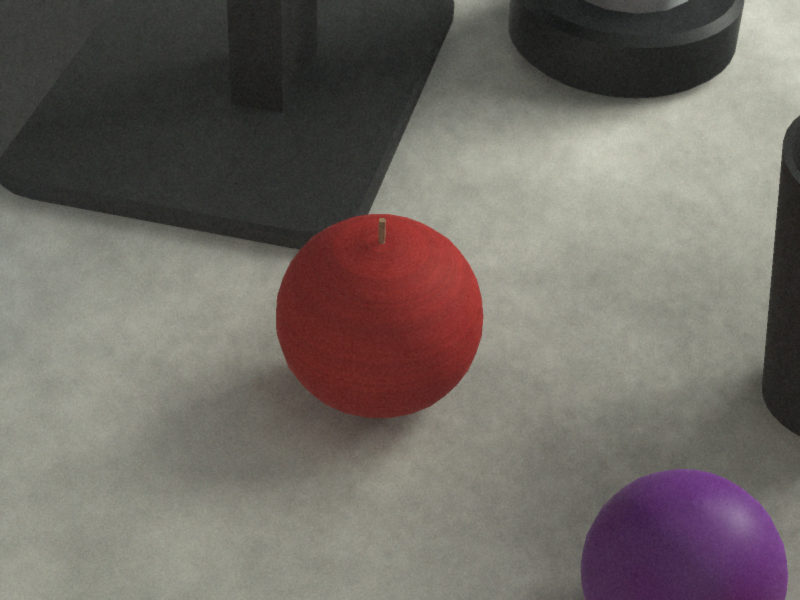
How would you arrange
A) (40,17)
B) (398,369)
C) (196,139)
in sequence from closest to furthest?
(40,17)
(398,369)
(196,139)

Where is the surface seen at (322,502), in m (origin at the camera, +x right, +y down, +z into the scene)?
(-0.028, 0.073, 0.626)

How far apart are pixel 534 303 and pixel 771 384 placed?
0.347 ft

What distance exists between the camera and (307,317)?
0.620 meters

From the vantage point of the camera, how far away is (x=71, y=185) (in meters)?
0.746

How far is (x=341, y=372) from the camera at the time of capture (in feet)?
2.027

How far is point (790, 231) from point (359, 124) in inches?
9.65

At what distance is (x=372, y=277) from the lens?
2.015 feet

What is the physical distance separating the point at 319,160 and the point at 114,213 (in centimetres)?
9.3

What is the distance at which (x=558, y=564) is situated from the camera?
1.991ft

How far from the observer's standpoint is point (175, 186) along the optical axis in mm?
747

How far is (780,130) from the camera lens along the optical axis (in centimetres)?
81.0

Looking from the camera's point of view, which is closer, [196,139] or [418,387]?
[418,387]

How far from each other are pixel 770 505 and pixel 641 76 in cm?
25.7

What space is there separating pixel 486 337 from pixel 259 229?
4.33 inches

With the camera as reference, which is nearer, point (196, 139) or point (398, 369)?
point (398, 369)

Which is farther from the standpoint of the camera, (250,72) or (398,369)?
(250,72)

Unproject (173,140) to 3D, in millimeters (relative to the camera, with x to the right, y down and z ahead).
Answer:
(-101, -71, 773)

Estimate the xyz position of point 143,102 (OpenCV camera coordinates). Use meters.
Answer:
(-0.118, -0.091, 0.794)

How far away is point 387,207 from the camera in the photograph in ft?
2.483

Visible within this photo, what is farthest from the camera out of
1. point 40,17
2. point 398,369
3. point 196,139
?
point 196,139

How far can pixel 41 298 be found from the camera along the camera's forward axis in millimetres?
705

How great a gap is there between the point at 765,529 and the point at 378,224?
0.183 m
